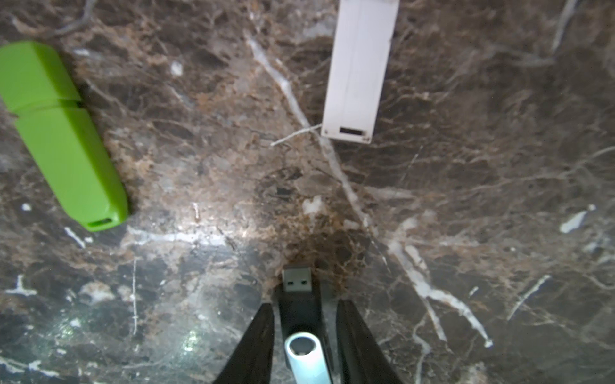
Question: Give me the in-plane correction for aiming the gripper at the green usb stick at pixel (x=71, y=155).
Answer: Left 83 mm, then up 65 mm

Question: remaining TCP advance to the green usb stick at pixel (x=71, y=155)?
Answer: 9 mm

